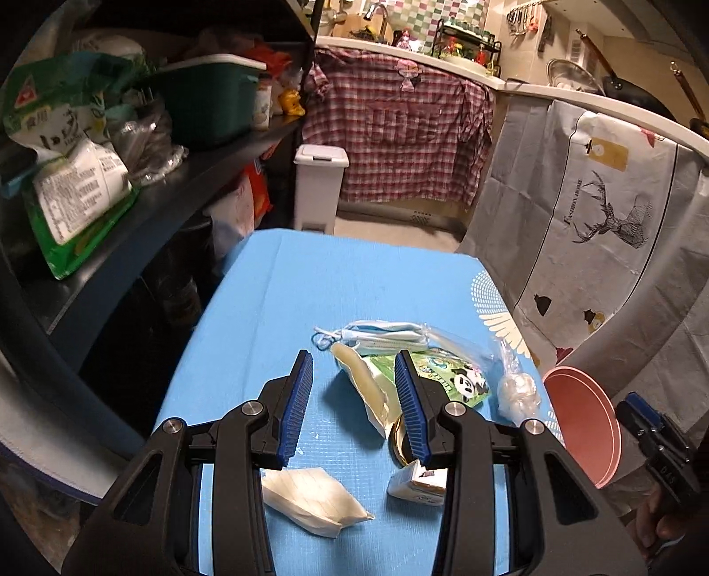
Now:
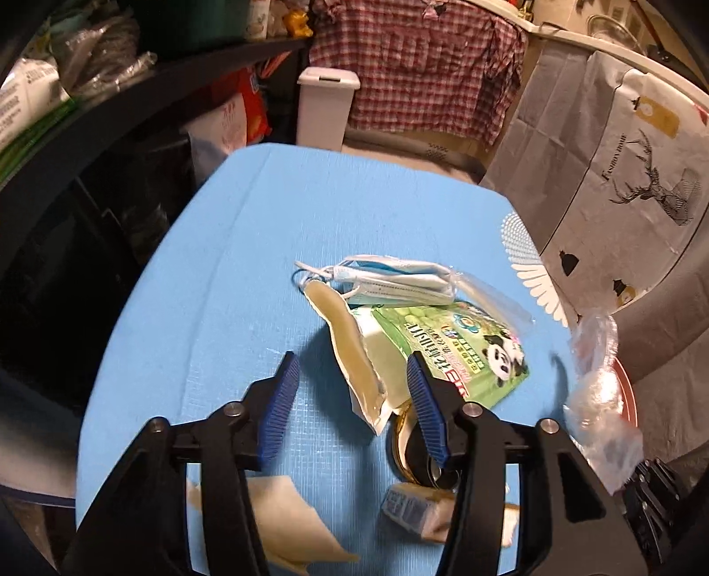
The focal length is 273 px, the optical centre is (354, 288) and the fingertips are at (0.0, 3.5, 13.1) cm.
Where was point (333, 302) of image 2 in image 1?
[348, 353]
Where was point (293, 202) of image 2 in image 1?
[305, 281]
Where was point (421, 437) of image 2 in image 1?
[410, 436]
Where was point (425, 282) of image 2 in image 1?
[405, 336]
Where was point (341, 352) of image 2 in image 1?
[360, 385]
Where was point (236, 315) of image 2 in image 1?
[275, 365]
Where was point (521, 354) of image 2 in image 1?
[482, 379]
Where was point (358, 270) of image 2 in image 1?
[358, 332]
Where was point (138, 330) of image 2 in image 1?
[198, 376]
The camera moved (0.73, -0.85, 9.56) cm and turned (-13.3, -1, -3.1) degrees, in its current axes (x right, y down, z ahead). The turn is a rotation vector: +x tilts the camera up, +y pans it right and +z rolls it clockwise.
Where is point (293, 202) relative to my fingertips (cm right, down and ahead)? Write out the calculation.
In image 1: (305, 281)
Lens distortion: too large to triangulate
Depth: about 28.6 cm
Right of the camera: about -6.8 cm
Down from the camera: about -9.5 cm
Offset = (right, down, depth) - fingertips = (-6.8, -9.5, 28.6) - (0.0, 3.5, 13.1) = (-6.8, -13.0, 15.5) cm
Between the fingers? no
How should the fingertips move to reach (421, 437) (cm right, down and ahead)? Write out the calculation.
In image 1: (410, 436)
Lens distortion: too large to triangulate
Depth: about 14.6 cm
Right of the camera: about 4.1 cm
Down from the camera: about 9.2 cm
Offset = (right, down, depth) - fingertips = (4.1, 9.2, 14.6) - (0.0, 3.5, 13.1) = (4.1, 5.7, 1.5) cm
Between the fingers? no
